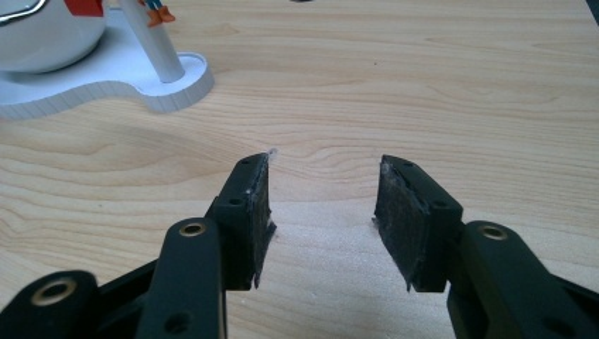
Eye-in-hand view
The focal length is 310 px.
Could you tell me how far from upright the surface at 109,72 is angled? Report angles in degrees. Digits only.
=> 88
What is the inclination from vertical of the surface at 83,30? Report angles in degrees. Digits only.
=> 22
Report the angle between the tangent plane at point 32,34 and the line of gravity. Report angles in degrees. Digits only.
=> 18
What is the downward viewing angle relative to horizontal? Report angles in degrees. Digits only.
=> 51
